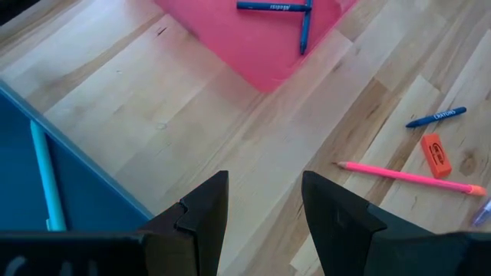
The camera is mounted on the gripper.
> From the viewpoint of someone facing the lens, which side is the orange eraser on when compared to the blue crayon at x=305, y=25, right or left?
left
> With a left-right mirroring error, which side of the gripper would the blue crayon show up on in the camera image, right or left?
left
> If the robot kept only the right half of the image, would the orange eraser still be visible?
yes
> Trimming the image from the top edge downward, which of the blue crayon or the orange eraser stays visible longer?
the orange eraser
